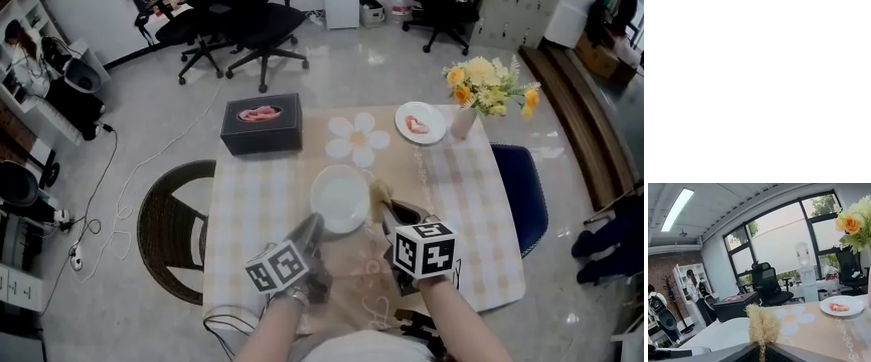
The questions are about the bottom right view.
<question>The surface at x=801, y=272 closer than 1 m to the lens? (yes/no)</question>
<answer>no</answer>
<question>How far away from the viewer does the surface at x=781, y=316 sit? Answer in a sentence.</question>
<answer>From the viewpoint of this photo, the surface at x=781, y=316 is 0.33 m away.</answer>
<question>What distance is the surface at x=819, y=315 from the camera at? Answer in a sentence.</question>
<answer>The surface at x=819, y=315 has a depth from the camera of 0.26 m.</answer>
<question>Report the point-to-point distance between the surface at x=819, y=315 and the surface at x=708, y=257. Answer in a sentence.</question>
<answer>The surface at x=819, y=315 and the surface at x=708, y=257 are 3.93 m apart.</answer>
